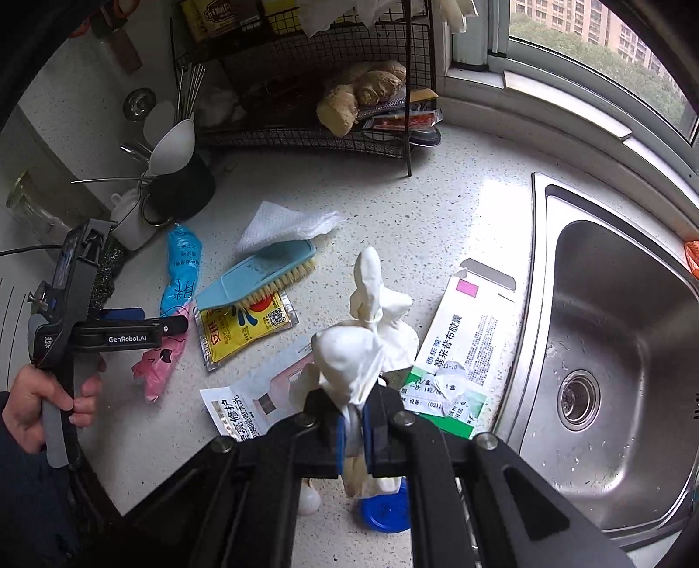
Prompt: Estimate the camera's range to the medicine box seen at column 463, row 345. I need it in m. Roughly is fine.
Response: 0.17

Prompt: Give the depth of the white packet seen at column 254, row 402 relative to the camera. I need it in m. Roughly is fine.
Response: 0.20

Prompt: Estimate the distance between the camera and the spot at column 254, row 313. I need it in m. Roughly is fine.
Response: 0.23

Prompt: need distance the blue cap seen at column 385, row 511 to the white packet seen at column 254, row 402
I need it in m. Roughly is fine.
Response: 0.13

Prompt: What's the distance from my viewpoint to the spot at column 230, row 243? I need it in m. Roughly is fine.
Response: 0.28

Prompt: camera-to-yellow sachet seen at column 245, row 328 minus camera-to-blue cap seen at column 385, row 511? I need it in m. Roughly is fine.
Response: 0.09

Prompt: how far past the spot at column 450, row 328 is the blue scrubbing brush seen at column 258, row 275, depth-wise
I need it in m. Roughly is fine.
Response: 0.04

Prompt: Depth reading at the white rubber glove seen at column 363, row 350? I need it in m. Roughly is fine.
Response: 0.10

